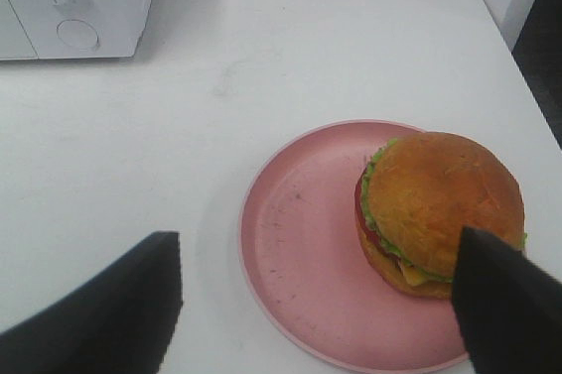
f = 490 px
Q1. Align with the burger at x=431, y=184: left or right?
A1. Right!

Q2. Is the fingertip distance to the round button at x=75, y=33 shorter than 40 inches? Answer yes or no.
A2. Yes.

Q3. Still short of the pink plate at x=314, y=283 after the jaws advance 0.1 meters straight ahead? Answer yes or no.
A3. Yes.

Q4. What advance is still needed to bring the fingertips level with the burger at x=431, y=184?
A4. Still 16.9 centimeters.

